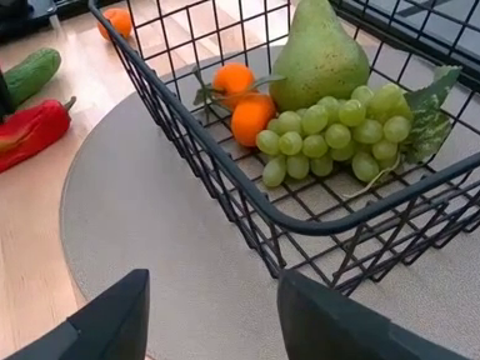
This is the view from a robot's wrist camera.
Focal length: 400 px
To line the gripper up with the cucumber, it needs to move 17 cm to the left.
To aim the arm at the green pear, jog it 9 cm to the right and 7 cm up.
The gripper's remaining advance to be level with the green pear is 21 cm.
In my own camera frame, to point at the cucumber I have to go up.
